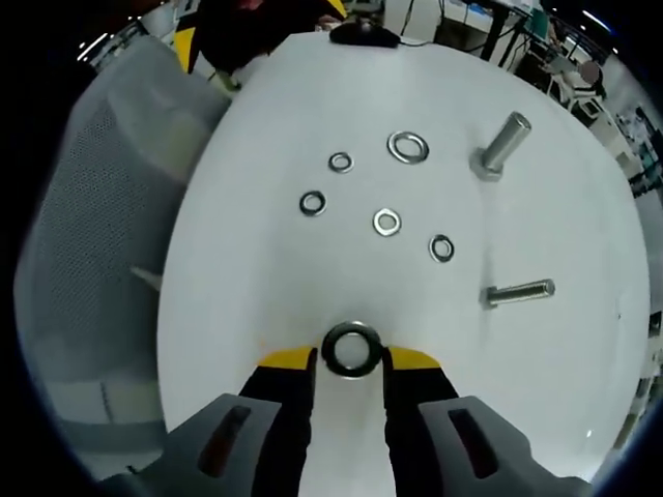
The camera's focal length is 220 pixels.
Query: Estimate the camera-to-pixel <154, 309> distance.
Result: 5.4 in
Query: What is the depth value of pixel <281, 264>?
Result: 5.4 in
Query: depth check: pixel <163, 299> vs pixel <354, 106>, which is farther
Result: Pixel <354, 106>
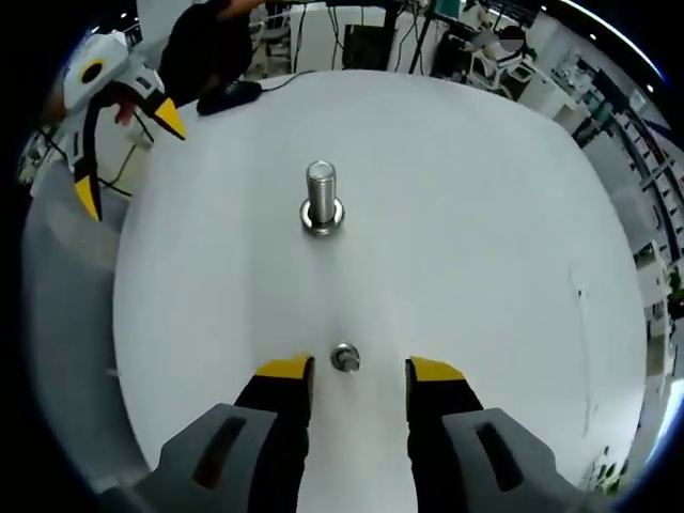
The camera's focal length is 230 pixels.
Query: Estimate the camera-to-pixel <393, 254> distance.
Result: 7.5 in
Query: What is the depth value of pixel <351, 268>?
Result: 7.2 in
